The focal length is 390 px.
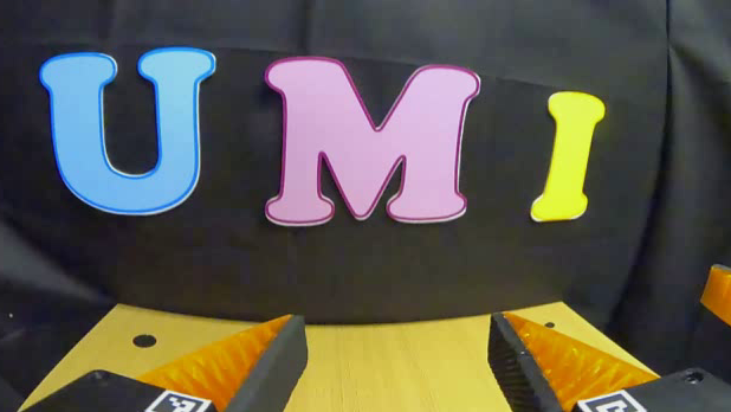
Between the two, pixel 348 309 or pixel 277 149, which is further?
pixel 348 309

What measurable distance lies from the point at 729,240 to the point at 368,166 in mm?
888

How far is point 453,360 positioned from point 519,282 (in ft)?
0.796

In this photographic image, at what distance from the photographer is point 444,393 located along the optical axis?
2.042ft

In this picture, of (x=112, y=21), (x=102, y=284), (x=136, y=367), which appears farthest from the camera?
(x=102, y=284)

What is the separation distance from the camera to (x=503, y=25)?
0.594m

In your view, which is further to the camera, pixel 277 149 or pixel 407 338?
pixel 407 338

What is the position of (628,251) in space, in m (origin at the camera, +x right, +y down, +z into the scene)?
(0.663, 0.162, 0.813)

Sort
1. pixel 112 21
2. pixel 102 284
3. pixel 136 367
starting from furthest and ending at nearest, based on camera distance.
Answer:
pixel 102 284, pixel 136 367, pixel 112 21

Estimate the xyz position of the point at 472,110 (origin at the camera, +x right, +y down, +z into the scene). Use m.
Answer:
(0.189, -0.189, 0.641)

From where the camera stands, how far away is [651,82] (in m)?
0.666

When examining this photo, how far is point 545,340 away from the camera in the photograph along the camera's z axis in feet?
0.367

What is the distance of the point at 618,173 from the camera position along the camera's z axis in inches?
28.67

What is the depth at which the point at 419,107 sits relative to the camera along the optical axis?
62.4 centimetres

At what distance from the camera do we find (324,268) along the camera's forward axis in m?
0.713

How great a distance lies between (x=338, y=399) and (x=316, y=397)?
0.040 metres

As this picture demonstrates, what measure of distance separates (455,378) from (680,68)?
96.4 cm

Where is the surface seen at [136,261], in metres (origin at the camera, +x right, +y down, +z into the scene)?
(-0.464, 0.144, 0.671)

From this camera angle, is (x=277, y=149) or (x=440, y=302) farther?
(x=440, y=302)

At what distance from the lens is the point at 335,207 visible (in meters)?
0.671

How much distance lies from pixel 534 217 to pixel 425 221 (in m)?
0.234

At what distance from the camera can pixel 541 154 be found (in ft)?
2.250

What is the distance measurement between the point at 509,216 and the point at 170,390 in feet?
2.365
